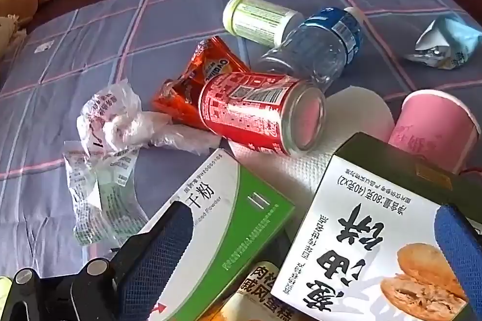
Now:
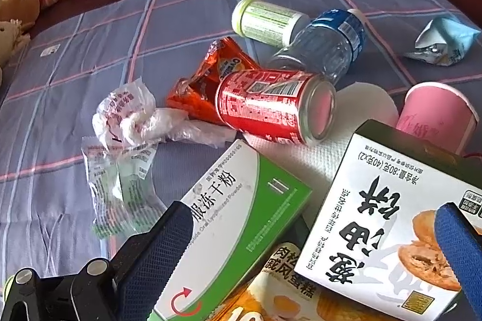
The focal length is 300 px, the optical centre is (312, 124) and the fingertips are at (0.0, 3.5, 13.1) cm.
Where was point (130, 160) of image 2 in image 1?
[108, 168]
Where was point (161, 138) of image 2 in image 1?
[143, 143]
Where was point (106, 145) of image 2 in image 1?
[87, 150]
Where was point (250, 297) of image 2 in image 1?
[222, 319]
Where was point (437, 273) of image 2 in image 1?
[423, 307]
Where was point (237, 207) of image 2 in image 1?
[214, 222]
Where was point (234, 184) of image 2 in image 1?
[212, 197]
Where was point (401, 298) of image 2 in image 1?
out of view
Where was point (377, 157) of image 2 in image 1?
[359, 183]
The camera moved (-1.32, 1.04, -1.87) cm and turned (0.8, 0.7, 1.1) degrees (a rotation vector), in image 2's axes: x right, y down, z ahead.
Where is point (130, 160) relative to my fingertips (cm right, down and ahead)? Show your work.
Same point in image 1: (108, 168)
Lens distortion: too large to triangulate
Depth by eye ≈ 21.1 cm
Right of the camera ≈ -14.9 cm
Down from the camera ≈ 3.0 cm
From the fingertips = (right, down, depth) - fingertips = (-14.9, 3.0, 21.1) - (0.0, 3.5, 13.1) = (-14.9, -0.5, 8.0) cm
Between the fingers? no
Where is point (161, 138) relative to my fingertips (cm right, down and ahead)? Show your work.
Same point in image 1: (143, 143)
Lens distortion: too large to triangulate
Depth by eye ≈ 25.3 cm
Right of the camera ≈ -14.0 cm
Down from the camera ≈ 1.3 cm
From the fingertips = (right, down, depth) - fingertips = (-14.0, 1.3, 25.3) - (0.0, 3.5, 13.1) = (-14.0, -2.2, 12.2) cm
Between the fingers? no
